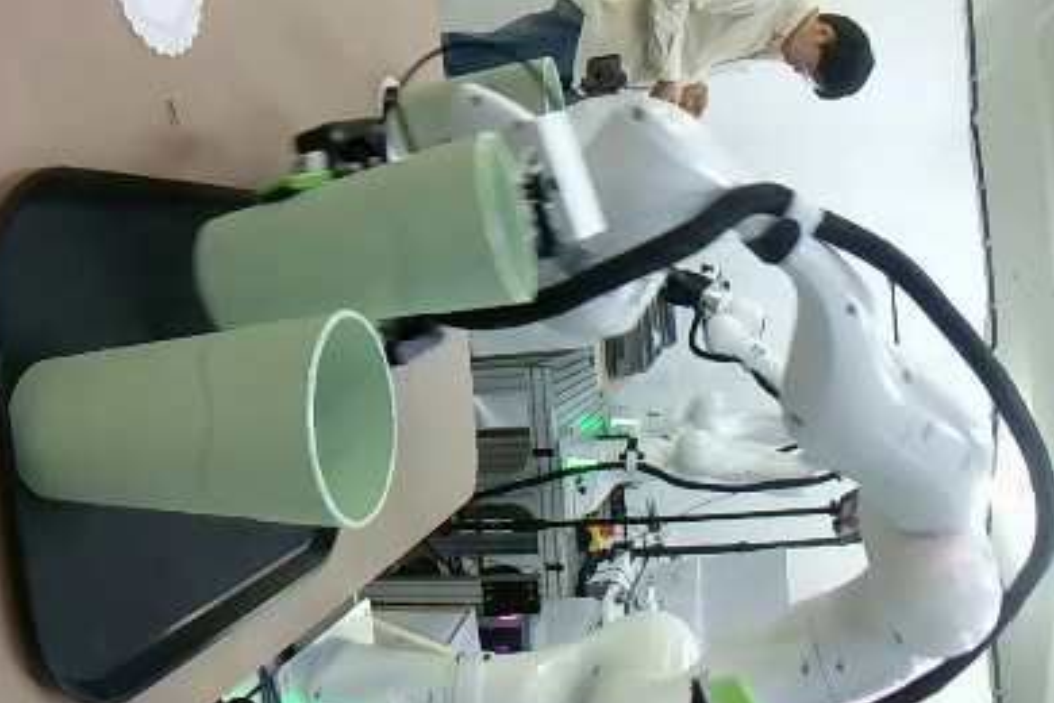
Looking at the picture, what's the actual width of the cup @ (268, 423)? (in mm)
About 70 millimeters across.
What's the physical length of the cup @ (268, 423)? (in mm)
Best guess, 168 millimeters.
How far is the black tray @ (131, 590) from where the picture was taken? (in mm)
Approximately 505 millimeters.
